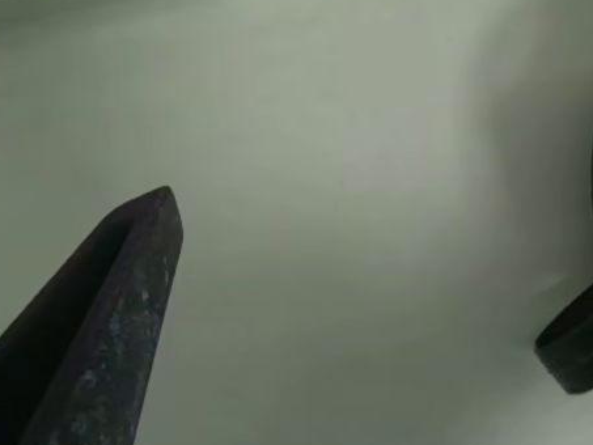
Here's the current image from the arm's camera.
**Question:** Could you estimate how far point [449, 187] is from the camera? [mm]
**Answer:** The depth of point [449, 187] is 182 mm.

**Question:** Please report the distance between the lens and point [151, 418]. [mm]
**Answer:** Along the camera's viewing axis, point [151, 418] is 184 mm out.

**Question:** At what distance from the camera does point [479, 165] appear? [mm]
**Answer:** The estimated depth of point [479, 165] from the camera is 182 mm.

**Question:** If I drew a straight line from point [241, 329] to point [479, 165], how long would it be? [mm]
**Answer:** Measured in 3D, the distance from point [241, 329] to point [479, 165] is 62 mm.

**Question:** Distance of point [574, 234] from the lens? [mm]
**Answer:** The camera's distance to point [574, 234] comes out to 178 mm.

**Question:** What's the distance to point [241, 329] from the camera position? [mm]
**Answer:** Measured from the camera, point [241, 329] is 183 mm away.

